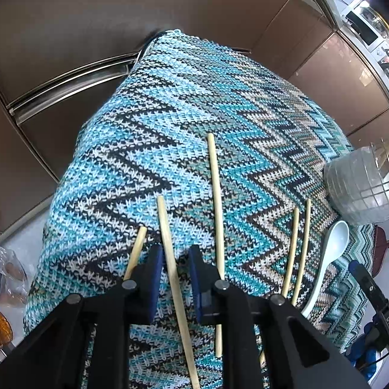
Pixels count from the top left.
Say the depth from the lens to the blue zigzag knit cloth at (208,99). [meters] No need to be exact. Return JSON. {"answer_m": 0.18}
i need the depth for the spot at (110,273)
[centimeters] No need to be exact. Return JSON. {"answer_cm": 10}
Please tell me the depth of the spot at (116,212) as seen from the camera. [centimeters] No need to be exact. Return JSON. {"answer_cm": 12}
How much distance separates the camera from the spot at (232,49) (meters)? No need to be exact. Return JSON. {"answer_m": 0.34}
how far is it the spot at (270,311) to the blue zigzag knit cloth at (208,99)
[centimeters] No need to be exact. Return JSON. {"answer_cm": 19}
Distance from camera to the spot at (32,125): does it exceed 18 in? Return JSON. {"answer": false}
